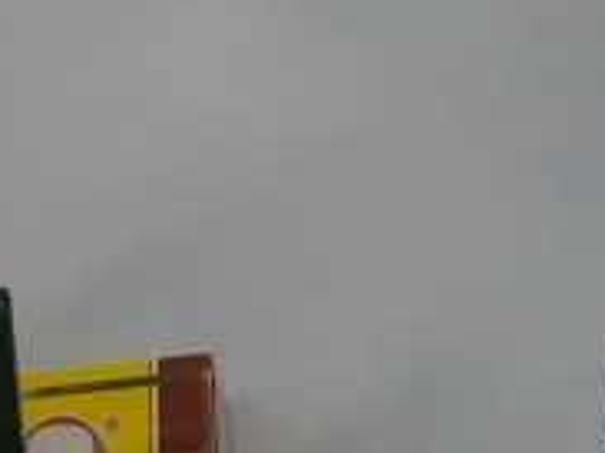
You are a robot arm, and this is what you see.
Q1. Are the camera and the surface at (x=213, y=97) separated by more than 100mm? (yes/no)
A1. yes

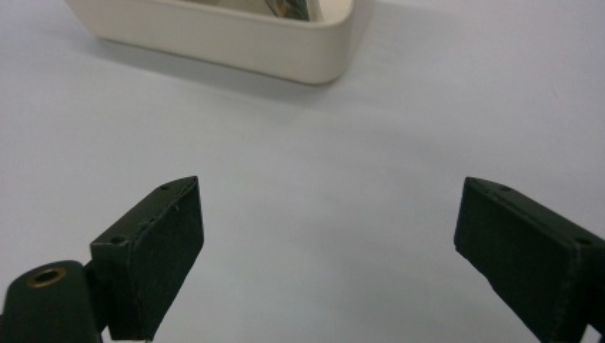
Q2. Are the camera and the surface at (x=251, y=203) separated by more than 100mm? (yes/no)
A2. yes

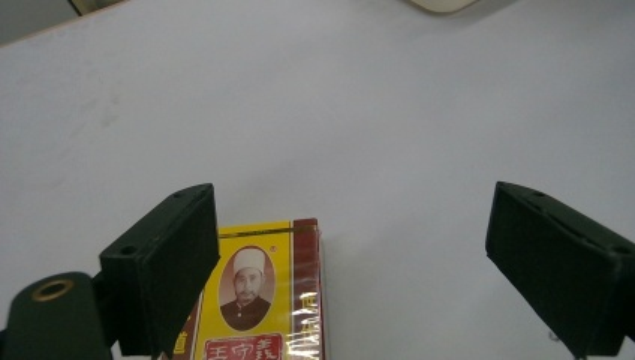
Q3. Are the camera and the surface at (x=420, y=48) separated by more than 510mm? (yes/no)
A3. no

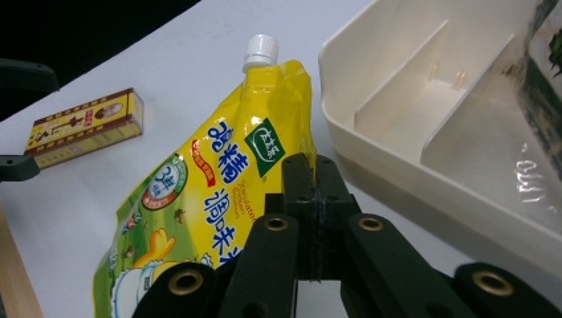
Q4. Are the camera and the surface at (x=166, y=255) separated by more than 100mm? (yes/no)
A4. yes

